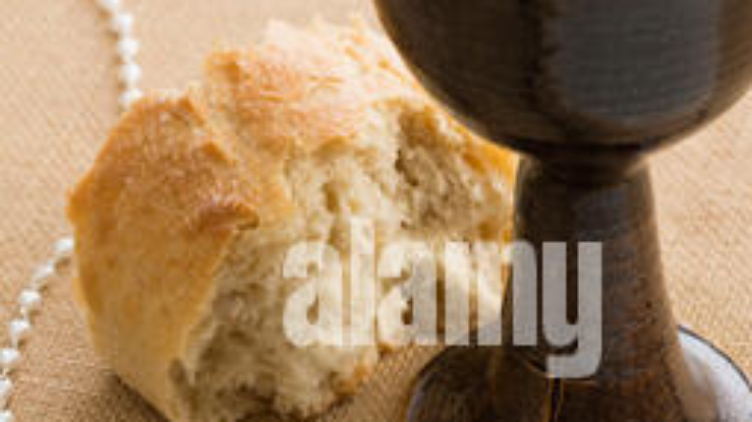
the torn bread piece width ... 89 millimetres
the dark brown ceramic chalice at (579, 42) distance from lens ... 587 millimetres
